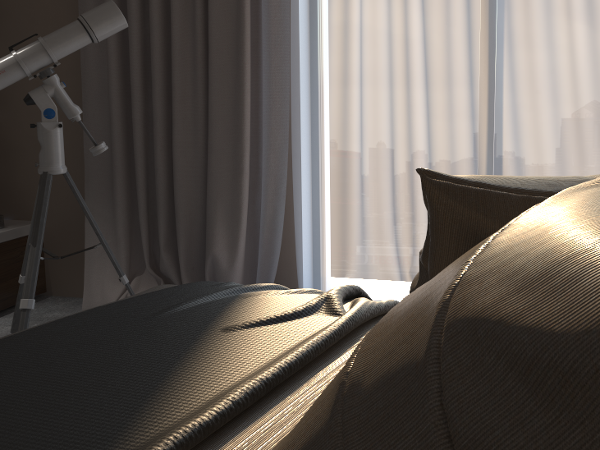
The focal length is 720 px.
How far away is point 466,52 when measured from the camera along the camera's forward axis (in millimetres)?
3019

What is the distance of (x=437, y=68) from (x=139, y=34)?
1366 millimetres

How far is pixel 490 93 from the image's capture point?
296cm

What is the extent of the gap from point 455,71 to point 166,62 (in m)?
1.31

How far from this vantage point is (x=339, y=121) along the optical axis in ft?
10.5

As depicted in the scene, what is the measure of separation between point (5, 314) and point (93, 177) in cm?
76

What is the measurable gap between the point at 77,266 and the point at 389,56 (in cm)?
194

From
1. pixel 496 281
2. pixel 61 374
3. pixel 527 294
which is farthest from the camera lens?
pixel 61 374

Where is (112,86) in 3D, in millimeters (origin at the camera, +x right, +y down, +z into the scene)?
(-846, -635, 3445)

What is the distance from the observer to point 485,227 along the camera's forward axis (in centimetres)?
78

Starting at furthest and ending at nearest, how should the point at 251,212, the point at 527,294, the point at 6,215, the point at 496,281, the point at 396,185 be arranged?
the point at 6,215 > the point at 251,212 > the point at 396,185 > the point at 496,281 > the point at 527,294

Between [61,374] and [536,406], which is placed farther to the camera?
[61,374]

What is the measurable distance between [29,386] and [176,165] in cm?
223

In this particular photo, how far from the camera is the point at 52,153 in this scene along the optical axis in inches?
115

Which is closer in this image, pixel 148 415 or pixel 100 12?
pixel 148 415

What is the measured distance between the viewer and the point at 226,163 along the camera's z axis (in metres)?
3.26

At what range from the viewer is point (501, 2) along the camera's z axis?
293 cm

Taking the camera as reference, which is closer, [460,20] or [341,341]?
[341,341]

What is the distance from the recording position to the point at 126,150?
11.6ft

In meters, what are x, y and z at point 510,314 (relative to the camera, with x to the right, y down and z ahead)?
(0.11, 0.05, 0.38)

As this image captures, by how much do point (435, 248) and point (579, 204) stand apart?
14.0 inches

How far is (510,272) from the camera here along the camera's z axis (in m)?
0.42

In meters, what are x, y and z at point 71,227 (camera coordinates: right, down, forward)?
(-1.13, 0.01, 3.87)
